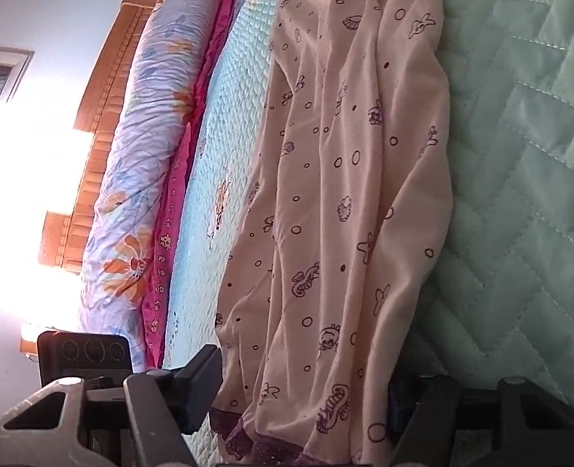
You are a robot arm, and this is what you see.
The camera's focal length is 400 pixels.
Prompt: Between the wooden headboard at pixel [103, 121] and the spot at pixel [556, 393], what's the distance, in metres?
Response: 1.676 m

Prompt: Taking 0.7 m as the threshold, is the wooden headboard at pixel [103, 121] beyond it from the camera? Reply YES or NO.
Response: YES

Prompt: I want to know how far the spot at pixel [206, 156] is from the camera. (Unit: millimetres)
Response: 822 mm

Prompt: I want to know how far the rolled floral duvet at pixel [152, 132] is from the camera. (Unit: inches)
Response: 42.1 in

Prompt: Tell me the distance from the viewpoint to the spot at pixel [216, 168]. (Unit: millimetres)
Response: 673 mm

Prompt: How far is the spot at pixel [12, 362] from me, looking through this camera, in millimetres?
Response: 1256 mm

